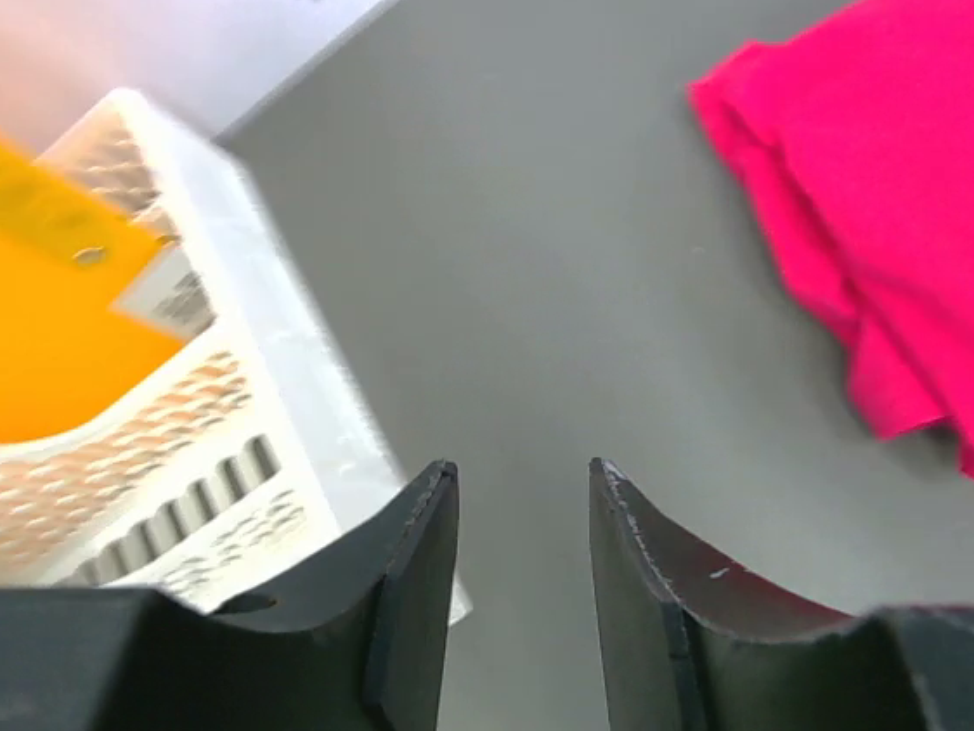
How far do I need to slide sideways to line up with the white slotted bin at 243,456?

16.4 centimetres to the left.

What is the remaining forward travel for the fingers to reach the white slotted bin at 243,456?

About 14.4 centimetres.

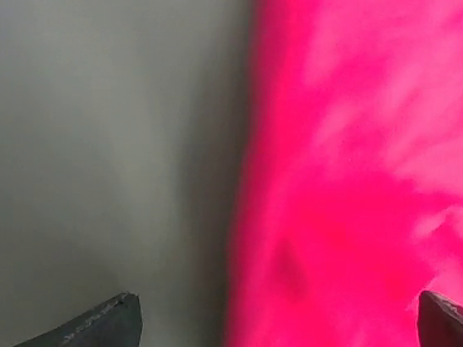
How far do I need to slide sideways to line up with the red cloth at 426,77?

6.3 centimetres to the right.

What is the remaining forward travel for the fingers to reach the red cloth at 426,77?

About 10.2 centimetres.

